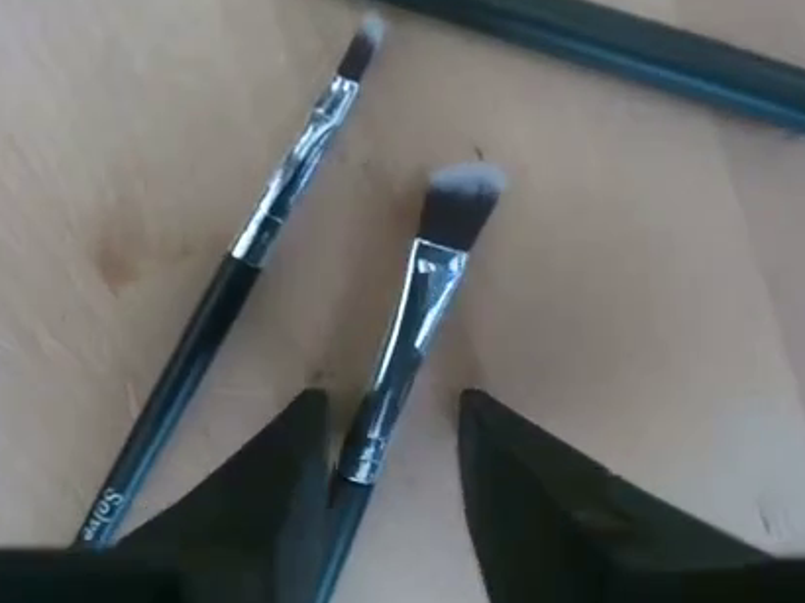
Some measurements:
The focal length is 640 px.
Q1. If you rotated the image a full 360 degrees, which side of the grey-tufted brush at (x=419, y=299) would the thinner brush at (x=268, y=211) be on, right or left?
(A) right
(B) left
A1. (B)

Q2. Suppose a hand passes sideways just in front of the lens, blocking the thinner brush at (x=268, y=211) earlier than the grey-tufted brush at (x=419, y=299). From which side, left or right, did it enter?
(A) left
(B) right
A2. (A)

